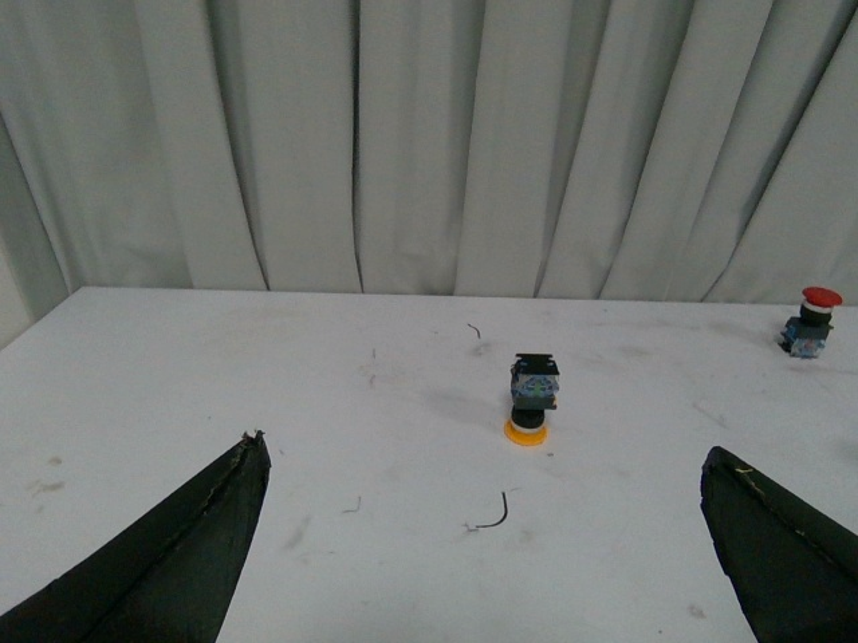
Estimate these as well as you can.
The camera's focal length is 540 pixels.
- Tell me the along-axis distance from the gripper's tips to the small yellow-capped push-button at pixel 532,399. Answer in millimetres.
- 280 millimeters
- To center the gripper on the small yellow-capped push-button at pixel 532,399, go left or right?
- right
